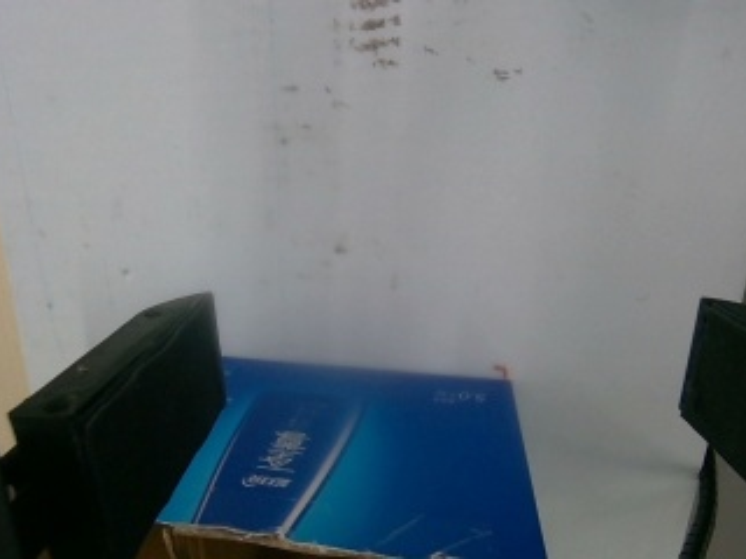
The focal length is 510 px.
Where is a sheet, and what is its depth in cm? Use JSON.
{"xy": [395, 199], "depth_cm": 32.0}
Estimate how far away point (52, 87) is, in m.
0.322
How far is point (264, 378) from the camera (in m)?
0.334
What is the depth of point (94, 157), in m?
0.332
